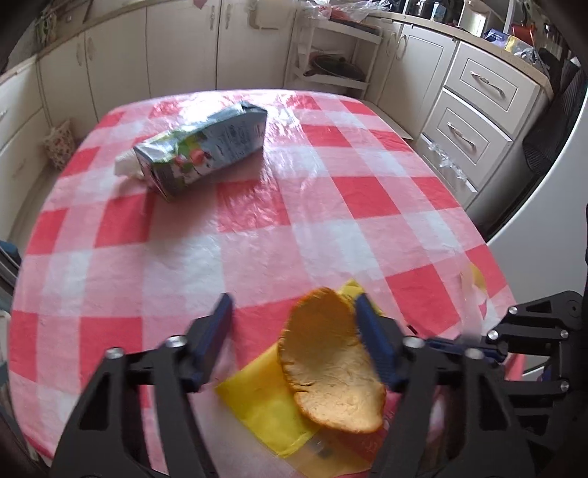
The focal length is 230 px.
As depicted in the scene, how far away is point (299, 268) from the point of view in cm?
14.5

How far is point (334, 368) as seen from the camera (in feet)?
0.300

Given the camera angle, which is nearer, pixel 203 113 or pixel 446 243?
pixel 446 243

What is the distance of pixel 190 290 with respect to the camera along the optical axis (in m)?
0.123

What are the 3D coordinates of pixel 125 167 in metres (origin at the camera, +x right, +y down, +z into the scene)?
(-0.156, -0.066, 0.162)

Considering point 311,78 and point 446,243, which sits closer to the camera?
point 446,243

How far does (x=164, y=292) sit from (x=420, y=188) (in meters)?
0.270

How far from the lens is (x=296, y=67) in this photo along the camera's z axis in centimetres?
89.2

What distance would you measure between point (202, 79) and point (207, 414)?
51.10 inches

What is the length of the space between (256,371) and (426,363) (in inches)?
3.02

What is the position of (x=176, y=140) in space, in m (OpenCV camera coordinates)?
(-0.089, -0.076, 0.147)

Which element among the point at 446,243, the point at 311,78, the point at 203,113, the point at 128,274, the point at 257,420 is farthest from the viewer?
the point at 311,78

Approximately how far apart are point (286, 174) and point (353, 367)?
0.167m

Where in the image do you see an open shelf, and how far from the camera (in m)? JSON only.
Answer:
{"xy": [331, 70], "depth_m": 0.883}

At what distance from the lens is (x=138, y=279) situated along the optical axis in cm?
11.9

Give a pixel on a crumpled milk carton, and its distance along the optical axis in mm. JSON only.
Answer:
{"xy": [202, 151], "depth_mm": 161}

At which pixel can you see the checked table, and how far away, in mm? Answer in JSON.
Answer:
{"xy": [331, 221], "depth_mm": 174}

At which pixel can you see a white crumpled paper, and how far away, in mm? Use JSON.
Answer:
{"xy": [127, 166], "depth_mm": 162}

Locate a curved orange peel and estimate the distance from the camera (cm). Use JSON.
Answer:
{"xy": [331, 353], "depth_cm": 9.6}

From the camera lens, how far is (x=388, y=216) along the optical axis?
0.620ft

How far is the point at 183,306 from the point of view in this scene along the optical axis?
0.117 m

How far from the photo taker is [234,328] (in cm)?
11.5
